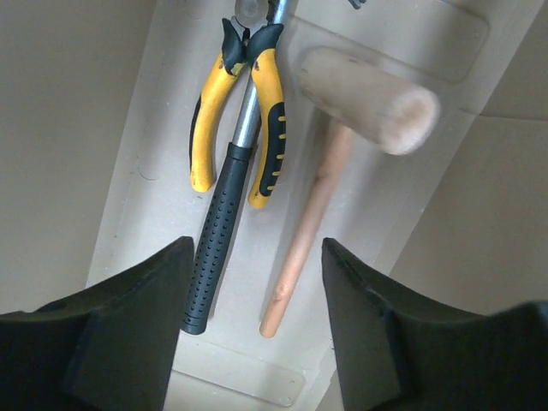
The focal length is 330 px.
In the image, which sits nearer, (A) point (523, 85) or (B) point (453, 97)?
(A) point (523, 85)

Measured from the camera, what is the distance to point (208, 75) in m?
0.183

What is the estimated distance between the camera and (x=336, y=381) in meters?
0.243

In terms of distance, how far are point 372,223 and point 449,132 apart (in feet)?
0.239

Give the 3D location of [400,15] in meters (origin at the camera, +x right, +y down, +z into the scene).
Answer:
(0.071, -0.104, 0.183)

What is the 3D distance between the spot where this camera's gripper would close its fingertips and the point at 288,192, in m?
0.073

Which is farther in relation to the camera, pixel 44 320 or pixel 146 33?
pixel 146 33

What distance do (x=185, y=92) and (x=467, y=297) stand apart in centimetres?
18.2

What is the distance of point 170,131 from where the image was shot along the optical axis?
0.667ft

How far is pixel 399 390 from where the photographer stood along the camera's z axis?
0.218 ft

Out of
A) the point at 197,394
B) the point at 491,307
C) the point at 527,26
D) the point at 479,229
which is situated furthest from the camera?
the point at 197,394

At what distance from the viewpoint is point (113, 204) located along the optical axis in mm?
216

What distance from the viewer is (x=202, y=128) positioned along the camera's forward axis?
0.191m

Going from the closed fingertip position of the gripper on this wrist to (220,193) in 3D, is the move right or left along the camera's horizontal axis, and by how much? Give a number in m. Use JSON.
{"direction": "left", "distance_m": 0.025}

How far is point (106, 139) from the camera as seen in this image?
7.26 inches

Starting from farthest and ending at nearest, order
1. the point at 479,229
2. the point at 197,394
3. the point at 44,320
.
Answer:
the point at 197,394 > the point at 479,229 > the point at 44,320

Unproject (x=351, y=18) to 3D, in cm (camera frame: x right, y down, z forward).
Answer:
(4.4, -10.3, 18.4)

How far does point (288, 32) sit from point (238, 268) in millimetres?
152

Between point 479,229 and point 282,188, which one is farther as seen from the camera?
point 282,188

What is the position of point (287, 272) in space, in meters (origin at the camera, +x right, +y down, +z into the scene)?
(0.011, 0.047, 0.227)

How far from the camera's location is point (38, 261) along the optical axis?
164mm

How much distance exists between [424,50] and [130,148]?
183 mm

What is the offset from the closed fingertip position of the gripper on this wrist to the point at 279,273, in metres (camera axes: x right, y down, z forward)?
(0.012, 0.029, 0.083)

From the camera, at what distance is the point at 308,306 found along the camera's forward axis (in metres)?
0.240

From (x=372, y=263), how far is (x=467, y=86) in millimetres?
124

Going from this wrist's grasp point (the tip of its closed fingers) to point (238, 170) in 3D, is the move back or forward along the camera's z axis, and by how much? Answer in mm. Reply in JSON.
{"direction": "forward", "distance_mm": 49}

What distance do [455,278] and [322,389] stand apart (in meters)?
0.156
